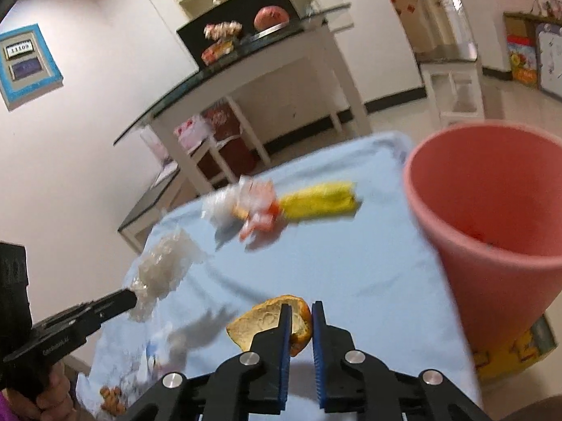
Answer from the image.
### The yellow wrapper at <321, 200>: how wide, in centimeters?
3.8

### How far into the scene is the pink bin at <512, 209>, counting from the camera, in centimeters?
26.0

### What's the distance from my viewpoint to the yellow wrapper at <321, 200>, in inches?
11.0

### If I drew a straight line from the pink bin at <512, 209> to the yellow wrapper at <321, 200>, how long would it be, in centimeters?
28.0

